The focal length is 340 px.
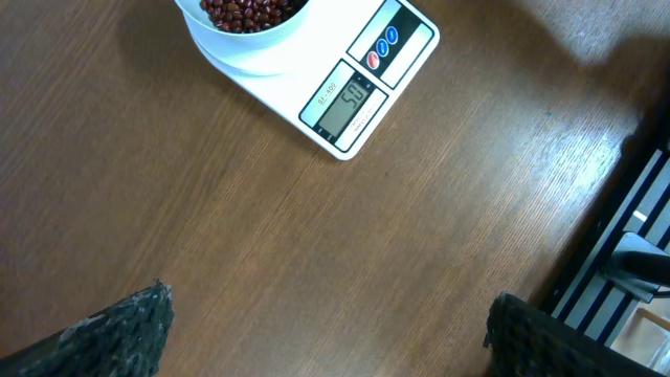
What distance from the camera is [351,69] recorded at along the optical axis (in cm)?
30.8

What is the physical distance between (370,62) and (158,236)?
10.17 inches

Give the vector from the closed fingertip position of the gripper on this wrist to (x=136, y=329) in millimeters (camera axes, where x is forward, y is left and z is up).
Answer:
(-16, 46, 1)

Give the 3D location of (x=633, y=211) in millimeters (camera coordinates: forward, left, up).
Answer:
(309, -274, -20)

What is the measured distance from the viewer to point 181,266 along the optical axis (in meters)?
0.324

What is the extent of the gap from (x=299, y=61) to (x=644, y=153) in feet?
1.100

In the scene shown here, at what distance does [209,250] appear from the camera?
1.065 ft

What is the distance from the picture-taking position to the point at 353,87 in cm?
31.0

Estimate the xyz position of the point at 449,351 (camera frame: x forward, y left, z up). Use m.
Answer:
(0.322, -0.108, -0.154)

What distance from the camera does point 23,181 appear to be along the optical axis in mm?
328

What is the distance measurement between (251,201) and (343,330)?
5.93 inches

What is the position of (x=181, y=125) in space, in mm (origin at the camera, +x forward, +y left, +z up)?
(328, 149, 62)

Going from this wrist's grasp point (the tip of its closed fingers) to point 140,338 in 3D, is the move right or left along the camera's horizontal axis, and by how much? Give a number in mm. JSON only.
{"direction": "left", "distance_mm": 46}

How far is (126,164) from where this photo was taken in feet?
1.074

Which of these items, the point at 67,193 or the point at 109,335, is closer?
the point at 109,335

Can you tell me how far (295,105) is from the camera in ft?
1.001

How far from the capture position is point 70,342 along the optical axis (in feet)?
0.207

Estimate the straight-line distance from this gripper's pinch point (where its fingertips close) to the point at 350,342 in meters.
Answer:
0.253

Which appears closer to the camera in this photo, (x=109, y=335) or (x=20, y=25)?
(x=109, y=335)

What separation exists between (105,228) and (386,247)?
0.272 metres

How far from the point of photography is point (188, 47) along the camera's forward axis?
1.084 ft

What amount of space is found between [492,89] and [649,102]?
0.507 ft

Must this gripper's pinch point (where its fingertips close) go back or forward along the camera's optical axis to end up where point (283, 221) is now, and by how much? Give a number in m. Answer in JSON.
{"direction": "forward", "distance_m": 0.230}

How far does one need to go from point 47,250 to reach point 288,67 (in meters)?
0.291
